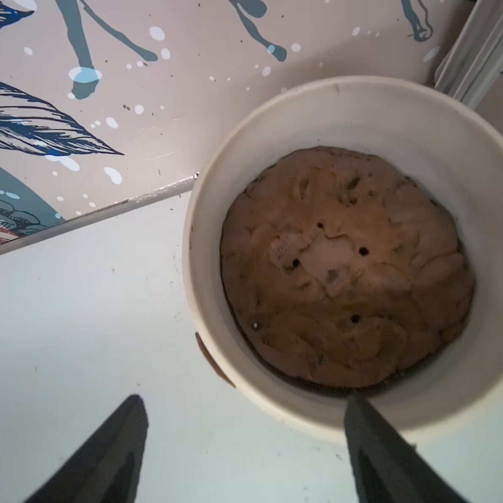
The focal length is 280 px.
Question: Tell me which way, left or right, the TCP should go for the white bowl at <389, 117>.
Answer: right

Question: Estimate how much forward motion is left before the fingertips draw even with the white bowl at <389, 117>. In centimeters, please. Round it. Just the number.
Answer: 16

